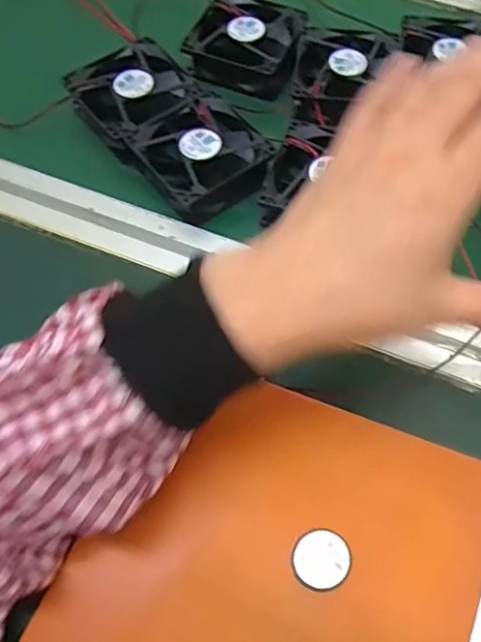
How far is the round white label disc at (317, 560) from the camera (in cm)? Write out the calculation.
Endpoints: (321, 528), (321, 592)
Real size ≈ 3.2 cm
Apparent size = 592 − 528 = 64 px
Focal length ≈ 560 px
Depth = focal length × real size / apparent size = 560 × 3.2 / 64 = 28.0 cm
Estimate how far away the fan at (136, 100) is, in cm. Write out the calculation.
Endpoints: (63, 83), (137, 163)
Real size ≈ 8.2 cm
Apparent size = √((137 − 63)² + (163 − 83)²) = 109 px
Depth = focal length × real size / apparent size = 560 × 8.2 / 109 = 42.1 cm
